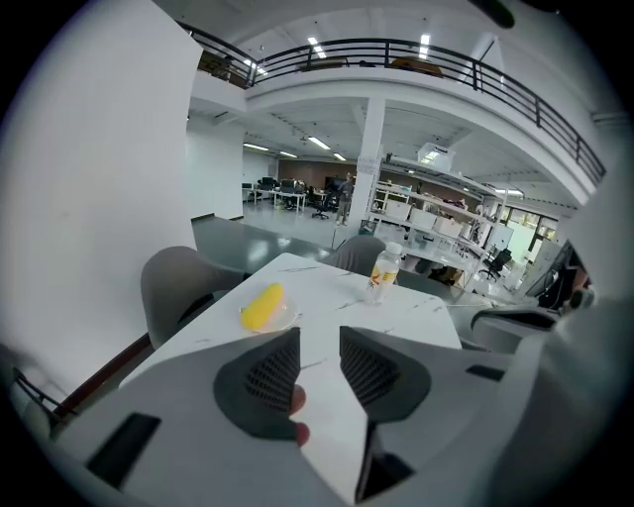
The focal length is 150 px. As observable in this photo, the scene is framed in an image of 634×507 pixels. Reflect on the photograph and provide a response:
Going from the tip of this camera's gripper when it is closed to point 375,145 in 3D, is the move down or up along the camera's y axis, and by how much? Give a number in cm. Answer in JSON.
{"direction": "up", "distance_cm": 147.9}

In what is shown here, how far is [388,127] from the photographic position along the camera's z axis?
2.454 m

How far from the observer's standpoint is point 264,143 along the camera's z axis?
175.82 inches

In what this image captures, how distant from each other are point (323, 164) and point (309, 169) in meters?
0.560

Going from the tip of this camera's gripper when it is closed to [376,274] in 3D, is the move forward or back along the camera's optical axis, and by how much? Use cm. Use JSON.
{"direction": "forward", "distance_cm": 28.5}

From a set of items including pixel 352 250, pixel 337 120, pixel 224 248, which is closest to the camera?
pixel 352 250

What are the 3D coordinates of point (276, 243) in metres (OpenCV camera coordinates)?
(-0.796, -0.199, 2.867)

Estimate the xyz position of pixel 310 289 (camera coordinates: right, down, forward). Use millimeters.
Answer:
(-22, 118, 475)

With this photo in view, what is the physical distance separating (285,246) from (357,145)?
3.990 meters

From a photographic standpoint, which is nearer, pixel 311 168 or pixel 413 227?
pixel 413 227

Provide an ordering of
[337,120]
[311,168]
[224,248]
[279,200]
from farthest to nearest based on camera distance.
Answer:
[279,200]
[311,168]
[337,120]
[224,248]

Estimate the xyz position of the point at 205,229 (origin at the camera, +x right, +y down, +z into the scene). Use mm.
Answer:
(-2536, -546, 2908)

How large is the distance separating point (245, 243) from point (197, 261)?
2218 millimetres

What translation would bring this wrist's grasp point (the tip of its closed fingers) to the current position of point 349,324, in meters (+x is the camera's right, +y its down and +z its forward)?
(0.075, 0.133, 0.256)

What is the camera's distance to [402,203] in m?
1.882

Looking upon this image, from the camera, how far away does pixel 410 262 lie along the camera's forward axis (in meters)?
2.419

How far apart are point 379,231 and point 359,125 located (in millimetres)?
2302

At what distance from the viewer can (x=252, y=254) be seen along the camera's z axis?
91.08 inches

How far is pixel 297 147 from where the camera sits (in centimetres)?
478.4

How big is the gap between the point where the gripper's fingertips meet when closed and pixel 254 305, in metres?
0.270

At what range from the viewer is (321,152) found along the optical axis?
15.784ft

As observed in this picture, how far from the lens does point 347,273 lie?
57.8 centimetres

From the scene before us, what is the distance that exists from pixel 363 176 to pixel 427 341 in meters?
2.026

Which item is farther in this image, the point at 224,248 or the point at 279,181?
the point at 279,181

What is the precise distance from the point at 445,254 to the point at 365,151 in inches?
80.39

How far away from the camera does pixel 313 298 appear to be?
44.0cm

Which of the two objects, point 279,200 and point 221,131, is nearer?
point 221,131
